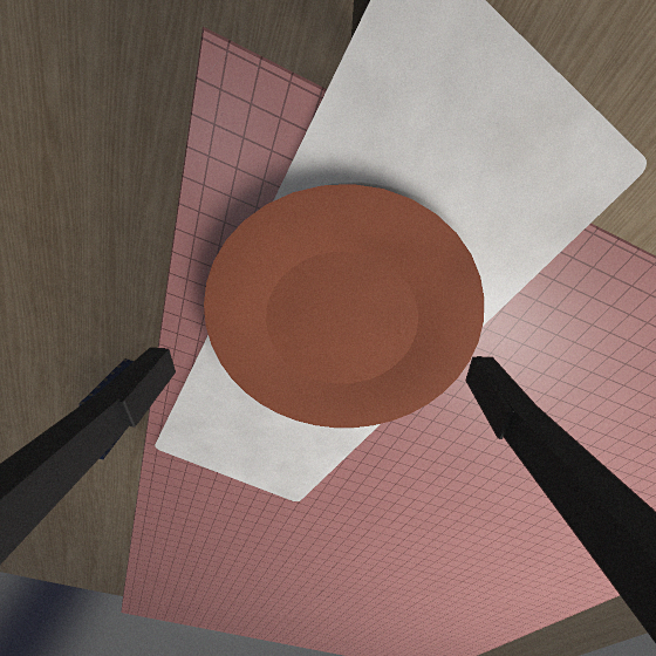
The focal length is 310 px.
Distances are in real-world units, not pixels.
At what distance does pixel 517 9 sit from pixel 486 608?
1531 millimetres

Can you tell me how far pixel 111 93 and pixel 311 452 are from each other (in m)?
1.297

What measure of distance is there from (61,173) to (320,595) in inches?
62.22

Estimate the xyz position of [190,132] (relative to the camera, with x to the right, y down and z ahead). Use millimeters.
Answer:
(-106, -151, 238)

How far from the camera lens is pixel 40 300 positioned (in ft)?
4.664

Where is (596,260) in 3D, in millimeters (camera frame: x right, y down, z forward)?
(240, -60, 274)

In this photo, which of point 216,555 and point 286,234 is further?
point 216,555

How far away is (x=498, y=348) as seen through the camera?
326 mm

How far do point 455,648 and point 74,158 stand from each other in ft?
6.391

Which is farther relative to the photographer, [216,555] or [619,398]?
[216,555]

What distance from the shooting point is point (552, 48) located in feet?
2.954

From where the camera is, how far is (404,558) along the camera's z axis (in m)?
0.574

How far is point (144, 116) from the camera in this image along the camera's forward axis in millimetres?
1033

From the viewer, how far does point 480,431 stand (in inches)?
15.44

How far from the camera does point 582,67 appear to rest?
91.9cm

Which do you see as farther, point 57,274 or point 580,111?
point 57,274

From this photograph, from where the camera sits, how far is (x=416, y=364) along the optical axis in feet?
1.077

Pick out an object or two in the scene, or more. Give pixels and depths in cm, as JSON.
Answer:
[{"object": "plate", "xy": [343, 306], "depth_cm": 30.1}]
